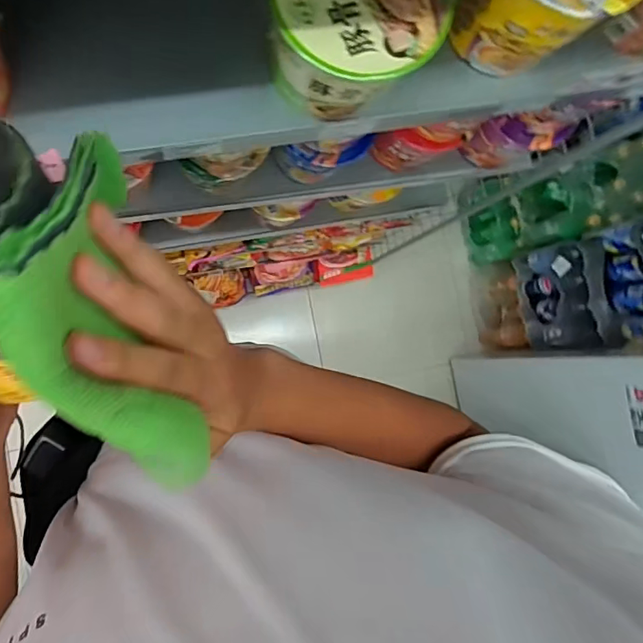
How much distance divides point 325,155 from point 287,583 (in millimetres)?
511

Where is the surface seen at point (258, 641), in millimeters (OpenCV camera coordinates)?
(-27, 130, 198)

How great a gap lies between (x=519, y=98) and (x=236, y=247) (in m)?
0.68

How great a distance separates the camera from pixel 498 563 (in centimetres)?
23.4

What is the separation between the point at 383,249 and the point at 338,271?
0.478 feet

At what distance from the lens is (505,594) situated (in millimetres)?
221

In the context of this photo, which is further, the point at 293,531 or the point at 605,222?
the point at 605,222

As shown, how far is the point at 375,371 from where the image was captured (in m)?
1.93

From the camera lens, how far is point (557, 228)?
4.741ft

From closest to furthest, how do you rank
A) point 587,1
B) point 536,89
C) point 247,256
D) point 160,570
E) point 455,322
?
point 160,570 → point 587,1 → point 536,89 → point 247,256 → point 455,322

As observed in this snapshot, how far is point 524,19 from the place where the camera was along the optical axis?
1.452 ft

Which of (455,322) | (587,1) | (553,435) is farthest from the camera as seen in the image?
(455,322)

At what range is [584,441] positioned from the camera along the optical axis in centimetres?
125.4

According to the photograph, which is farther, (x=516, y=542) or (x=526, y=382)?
(x=526, y=382)

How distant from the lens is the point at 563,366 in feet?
4.22

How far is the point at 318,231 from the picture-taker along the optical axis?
1111 mm

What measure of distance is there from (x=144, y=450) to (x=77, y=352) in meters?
0.05

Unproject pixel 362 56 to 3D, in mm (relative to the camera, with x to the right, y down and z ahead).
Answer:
(27, -198, 378)

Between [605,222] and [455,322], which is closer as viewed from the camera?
[605,222]

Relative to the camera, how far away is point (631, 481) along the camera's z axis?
1143 millimetres

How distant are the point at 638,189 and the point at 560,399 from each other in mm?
568

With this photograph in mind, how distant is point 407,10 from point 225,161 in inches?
10.14

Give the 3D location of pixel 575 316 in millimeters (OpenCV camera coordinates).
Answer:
(618, -11, 1354)
